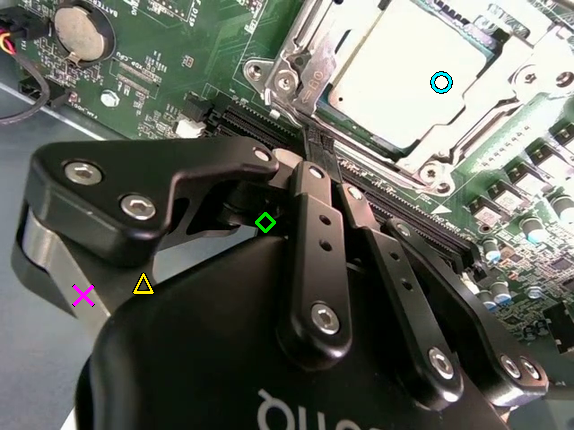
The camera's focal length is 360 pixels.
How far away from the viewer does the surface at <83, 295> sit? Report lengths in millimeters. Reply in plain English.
From the lens, the surface at <83, 295> is about 69 millimetres away.

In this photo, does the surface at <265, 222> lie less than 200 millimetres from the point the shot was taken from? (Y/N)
Y

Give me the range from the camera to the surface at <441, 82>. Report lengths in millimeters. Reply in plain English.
Seen from the camera, the surface at <441, 82> lies at a depth of 124 millimetres.

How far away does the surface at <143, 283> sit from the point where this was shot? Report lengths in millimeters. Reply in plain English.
The image puts the surface at <143, 283> at a depth of 73 millimetres.

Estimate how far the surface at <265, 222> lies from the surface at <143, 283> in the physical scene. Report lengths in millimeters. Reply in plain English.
The distance separating the surface at <143, 283> and the surface at <265, 222> is roughly 54 millimetres.

